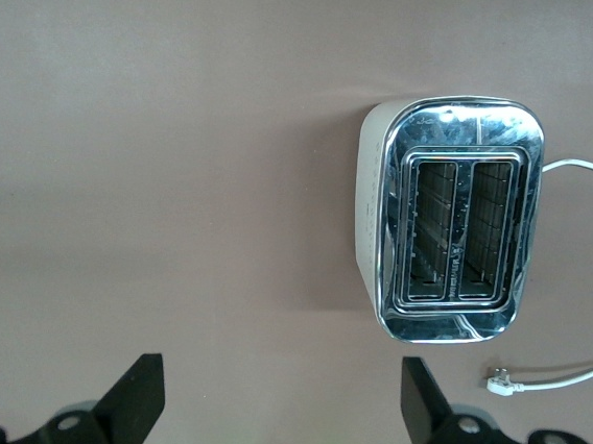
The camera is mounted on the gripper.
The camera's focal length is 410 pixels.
Checking the surface at (13, 265) against the surface at (520, 141), the farther from the camera turns out to be the surface at (13, 265).
Compared with the surface at (427, 298), the surface at (366, 342) is farther from the lens by 210 mm.
The picture puts the surface at (308, 221) at a depth of 560 mm.
